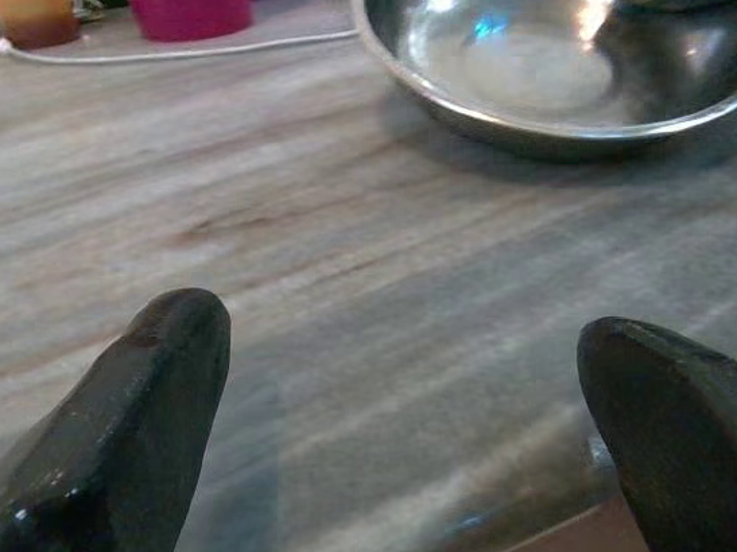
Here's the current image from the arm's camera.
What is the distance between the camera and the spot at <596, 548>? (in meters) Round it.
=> approximately 0.10 meters
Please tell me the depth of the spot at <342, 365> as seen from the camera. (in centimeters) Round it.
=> approximately 12 centimeters
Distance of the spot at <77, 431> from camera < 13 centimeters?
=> yes
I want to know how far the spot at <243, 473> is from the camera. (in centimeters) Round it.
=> approximately 10 centimeters
